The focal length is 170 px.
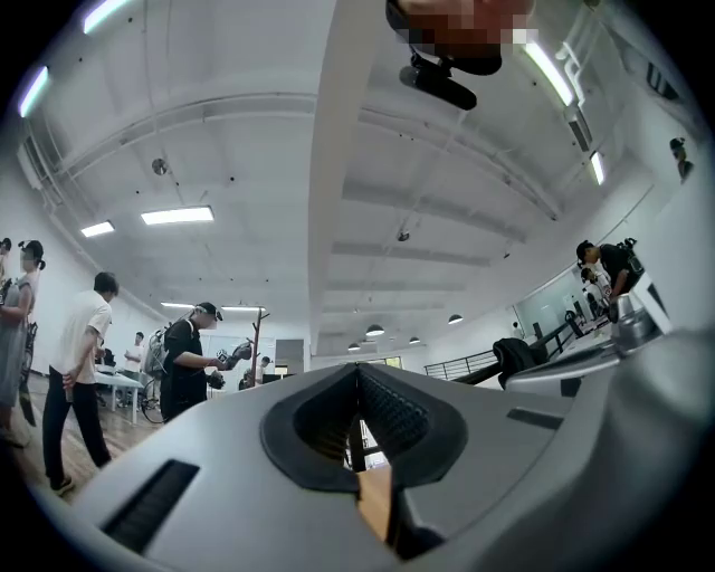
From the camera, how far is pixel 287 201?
8.687ft

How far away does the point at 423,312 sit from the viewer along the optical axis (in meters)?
7.38

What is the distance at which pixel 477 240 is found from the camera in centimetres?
413.8

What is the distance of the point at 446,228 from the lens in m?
3.66

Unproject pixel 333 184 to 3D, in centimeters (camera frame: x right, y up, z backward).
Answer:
(-14.6, 61.5, -95.1)

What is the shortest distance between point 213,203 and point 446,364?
31.944ft

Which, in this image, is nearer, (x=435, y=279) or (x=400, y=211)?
(x=400, y=211)

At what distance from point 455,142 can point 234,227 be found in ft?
13.34

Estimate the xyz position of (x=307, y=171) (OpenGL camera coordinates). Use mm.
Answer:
(-751, 1719, -2240)

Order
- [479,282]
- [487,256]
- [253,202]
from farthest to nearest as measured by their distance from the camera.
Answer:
[479,282] → [487,256] → [253,202]

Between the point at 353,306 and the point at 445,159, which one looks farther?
the point at 353,306

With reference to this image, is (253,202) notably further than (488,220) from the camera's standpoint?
No

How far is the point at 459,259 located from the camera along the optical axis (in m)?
4.74

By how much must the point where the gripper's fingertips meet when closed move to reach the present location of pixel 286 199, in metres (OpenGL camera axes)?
(-1.223, 1.515, -2.497)

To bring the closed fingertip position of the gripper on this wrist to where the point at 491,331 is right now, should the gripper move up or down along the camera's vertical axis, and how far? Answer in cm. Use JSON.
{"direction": "down", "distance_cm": 188.6}

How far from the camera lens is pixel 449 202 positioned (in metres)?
2.95

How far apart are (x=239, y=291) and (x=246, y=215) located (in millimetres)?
3205

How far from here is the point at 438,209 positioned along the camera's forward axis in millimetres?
3060

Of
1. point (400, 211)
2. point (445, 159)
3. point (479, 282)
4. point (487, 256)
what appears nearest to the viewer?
point (445, 159)

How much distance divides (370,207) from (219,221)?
9.763 ft

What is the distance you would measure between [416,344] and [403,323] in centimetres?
151.6

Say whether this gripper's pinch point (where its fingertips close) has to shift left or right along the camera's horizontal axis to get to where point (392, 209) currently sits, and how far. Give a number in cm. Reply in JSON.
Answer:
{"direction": "right", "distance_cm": 68.3}

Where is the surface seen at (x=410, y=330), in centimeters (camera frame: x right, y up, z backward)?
(279.3, -241.5, -845.2)

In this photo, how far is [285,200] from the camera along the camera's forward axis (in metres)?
2.62

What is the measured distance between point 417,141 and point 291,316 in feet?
20.76

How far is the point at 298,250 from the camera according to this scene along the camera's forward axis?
3.79 metres

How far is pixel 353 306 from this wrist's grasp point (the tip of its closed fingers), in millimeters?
6296
